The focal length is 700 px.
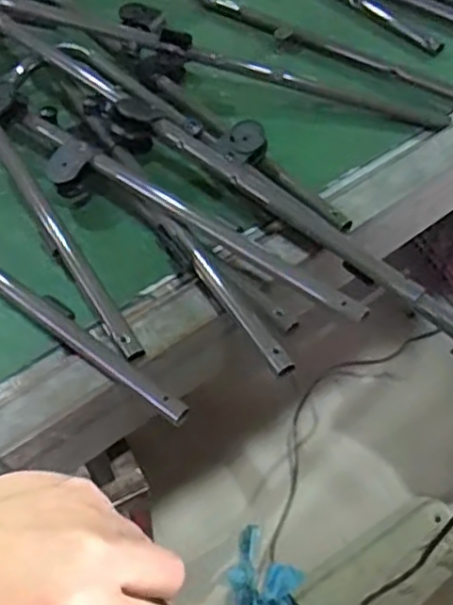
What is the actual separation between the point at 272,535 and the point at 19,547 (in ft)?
3.83

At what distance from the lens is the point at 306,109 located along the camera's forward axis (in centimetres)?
88.0

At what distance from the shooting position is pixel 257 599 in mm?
1258

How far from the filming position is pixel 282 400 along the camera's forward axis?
1.59m

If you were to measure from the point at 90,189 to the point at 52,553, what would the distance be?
20.15 inches

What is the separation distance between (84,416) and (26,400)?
0.164 feet

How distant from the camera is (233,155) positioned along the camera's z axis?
74.9cm

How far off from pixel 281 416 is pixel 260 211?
897 millimetres

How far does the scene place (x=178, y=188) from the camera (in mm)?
799

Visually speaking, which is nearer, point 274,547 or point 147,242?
point 147,242

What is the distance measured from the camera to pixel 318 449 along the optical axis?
4.981 feet

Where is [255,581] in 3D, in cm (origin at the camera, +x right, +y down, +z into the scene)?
(5.4, 52.1, 131.2)

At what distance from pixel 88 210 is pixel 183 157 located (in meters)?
0.12

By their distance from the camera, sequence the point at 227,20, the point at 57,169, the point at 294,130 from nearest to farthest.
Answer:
the point at 57,169 < the point at 294,130 < the point at 227,20

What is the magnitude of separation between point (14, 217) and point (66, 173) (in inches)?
3.02

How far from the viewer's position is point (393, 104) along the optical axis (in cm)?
89.6

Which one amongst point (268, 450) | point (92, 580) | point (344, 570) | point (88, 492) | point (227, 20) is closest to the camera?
point (92, 580)

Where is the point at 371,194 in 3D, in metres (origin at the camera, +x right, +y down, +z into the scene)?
(0.159, -0.118, 0.771)

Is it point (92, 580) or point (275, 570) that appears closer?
point (92, 580)

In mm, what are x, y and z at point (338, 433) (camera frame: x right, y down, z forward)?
(244, 285, 1539)

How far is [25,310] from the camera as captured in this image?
25.56 inches

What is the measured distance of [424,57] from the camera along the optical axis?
0.94 meters

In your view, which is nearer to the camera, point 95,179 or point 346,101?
point 95,179
